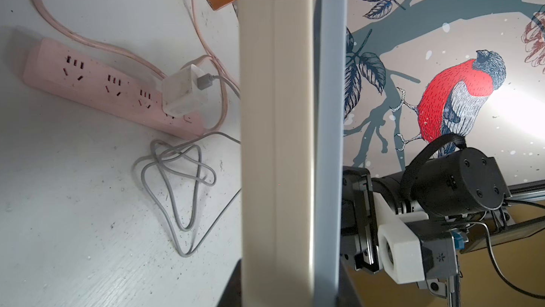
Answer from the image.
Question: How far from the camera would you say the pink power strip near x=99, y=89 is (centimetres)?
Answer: The distance from the camera to the pink power strip near x=99, y=89 comes out to 28.3 cm.

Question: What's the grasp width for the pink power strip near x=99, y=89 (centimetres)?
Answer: The pink power strip near x=99, y=89 has a width of 4.9 cm.

